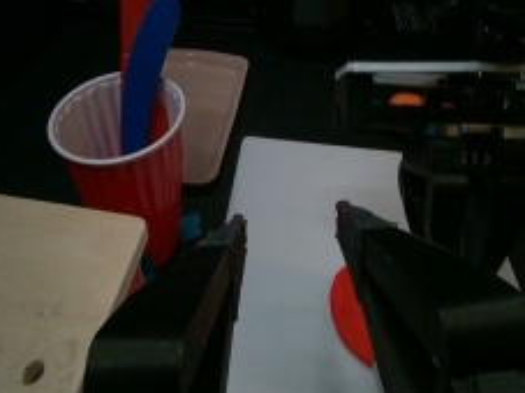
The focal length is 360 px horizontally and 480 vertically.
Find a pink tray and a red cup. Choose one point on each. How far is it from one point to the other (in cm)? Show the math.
Pink tray: at (211, 82), depth ~ 49.4 cm
Red cup: at (84, 128), depth ~ 28.7 cm
Difference in the image plane ~ 8.7 cm
Depth difference = 49.4 - 28.7 = 20.7 cm
Total distance = sqrt(difference in the image plane**2 + depth difference**2) = sqrt(8.7**2 + 20.7**2) = 22.5 cm
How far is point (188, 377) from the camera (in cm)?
7.3
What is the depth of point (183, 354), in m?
0.071
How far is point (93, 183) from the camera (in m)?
0.248
